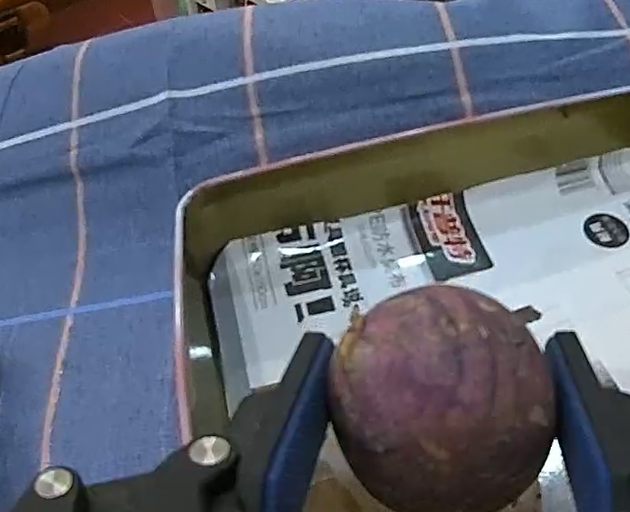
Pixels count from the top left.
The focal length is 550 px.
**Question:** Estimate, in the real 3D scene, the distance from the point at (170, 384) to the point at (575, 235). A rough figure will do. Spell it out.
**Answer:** One hundred fifty-nine millimetres

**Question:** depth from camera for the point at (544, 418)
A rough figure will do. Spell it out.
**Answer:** Eighty-eight millimetres

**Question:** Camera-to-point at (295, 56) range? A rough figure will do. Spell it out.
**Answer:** Two hundred twenty-eight millimetres

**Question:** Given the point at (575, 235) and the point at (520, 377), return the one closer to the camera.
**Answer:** The point at (520, 377)

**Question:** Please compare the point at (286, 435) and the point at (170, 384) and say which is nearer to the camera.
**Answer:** The point at (286, 435)

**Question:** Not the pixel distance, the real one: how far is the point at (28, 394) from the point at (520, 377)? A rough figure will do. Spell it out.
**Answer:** One hundred seventy-nine millimetres

